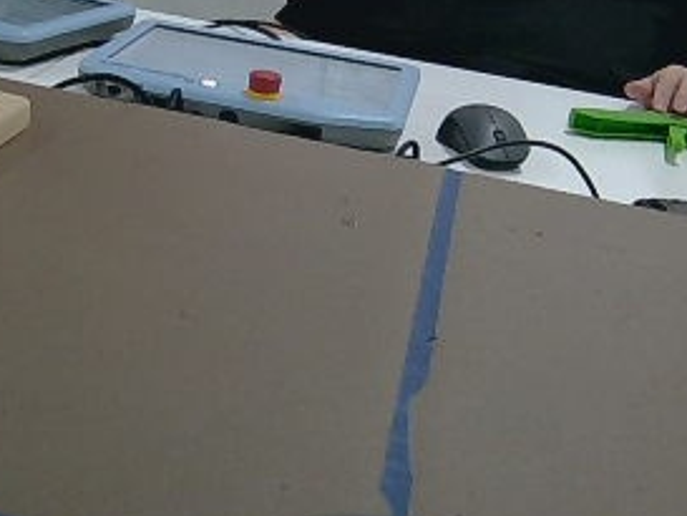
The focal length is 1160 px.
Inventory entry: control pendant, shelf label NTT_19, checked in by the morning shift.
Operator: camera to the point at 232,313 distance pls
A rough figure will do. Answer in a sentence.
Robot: The distance between the lens and the point at 232,313 is 0.47 meters.
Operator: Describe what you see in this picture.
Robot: A brown board with a strip of blue tape across it lies in front of a white table holding a light blue device with a red button, a dark computer mouse and a bright green object, with a person's hand at the right.
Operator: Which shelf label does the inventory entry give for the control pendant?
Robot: NTT_19
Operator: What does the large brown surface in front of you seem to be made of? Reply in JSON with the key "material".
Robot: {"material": "cardboard or fibreboard"}
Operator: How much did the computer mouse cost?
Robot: The photo can't tell me that.
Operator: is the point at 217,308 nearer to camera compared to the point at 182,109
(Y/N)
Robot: Y
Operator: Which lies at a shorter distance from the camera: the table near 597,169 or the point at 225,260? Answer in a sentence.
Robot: The table near 597,169 and the point at 225,260 differ in depth, and the closer of them is the point at 225,260.
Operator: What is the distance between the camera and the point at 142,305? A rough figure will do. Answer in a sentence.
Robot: In camera coordinates, the point at 142,305 has a depth of 0.46 meters.
